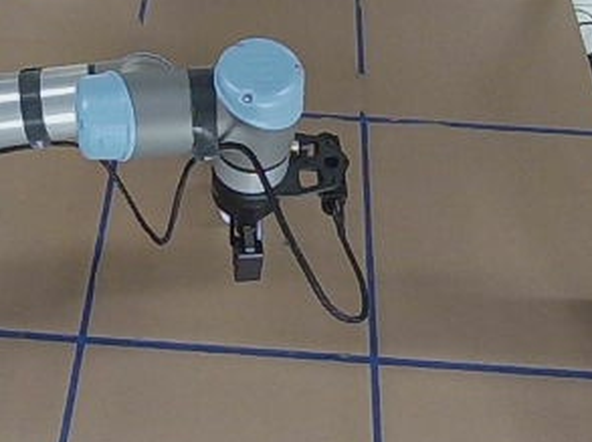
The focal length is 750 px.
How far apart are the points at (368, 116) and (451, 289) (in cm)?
32.1
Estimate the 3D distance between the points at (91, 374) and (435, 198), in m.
0.572
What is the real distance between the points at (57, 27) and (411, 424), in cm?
87.9
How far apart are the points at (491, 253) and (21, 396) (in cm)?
69.4
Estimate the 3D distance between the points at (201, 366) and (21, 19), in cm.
72.3
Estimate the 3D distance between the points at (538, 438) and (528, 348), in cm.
11.9
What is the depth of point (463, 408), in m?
0.972
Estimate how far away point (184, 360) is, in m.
1.010
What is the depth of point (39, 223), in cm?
112.5
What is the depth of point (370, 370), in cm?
100.1
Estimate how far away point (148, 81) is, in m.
0.628
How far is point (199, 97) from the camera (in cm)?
62.2
